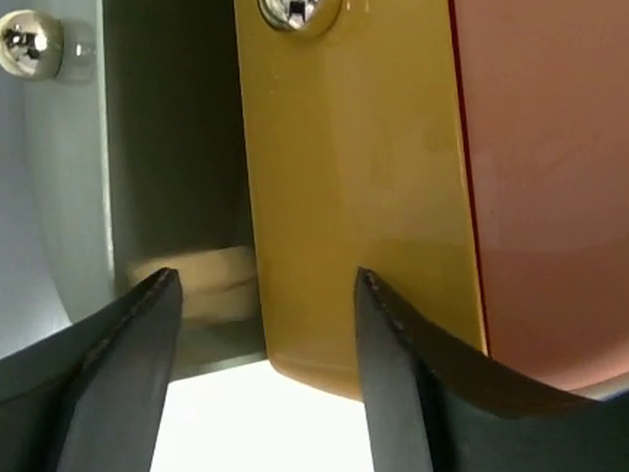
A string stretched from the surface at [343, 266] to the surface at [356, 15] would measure 7 cm.
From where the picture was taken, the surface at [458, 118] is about 13 cm away.
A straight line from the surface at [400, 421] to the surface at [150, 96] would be 12 cm long.
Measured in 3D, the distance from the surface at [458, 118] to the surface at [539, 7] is 3 cm.
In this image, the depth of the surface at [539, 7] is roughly 12 cm.
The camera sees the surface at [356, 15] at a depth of 15 cm.
